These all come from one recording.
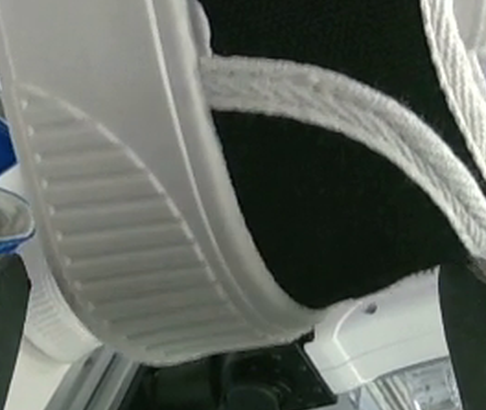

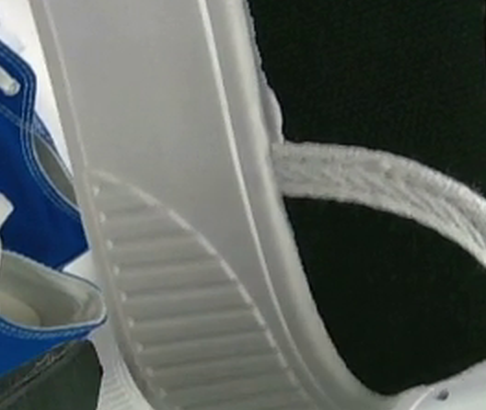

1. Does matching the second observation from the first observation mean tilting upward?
yes
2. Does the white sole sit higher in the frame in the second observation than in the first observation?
no
